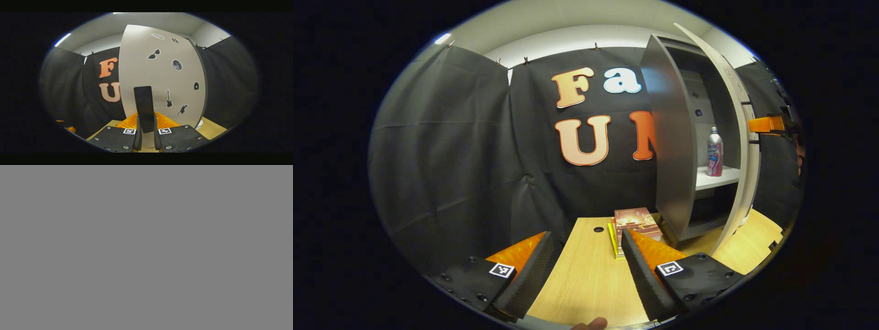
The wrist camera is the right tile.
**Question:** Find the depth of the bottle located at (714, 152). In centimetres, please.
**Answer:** It's roughly 38.0 cm from the lens.

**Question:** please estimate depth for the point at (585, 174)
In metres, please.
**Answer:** It's 0.892 m away.

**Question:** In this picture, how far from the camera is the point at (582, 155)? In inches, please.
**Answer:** Roughly 34.5 in.

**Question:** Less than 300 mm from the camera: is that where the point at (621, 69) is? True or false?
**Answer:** False

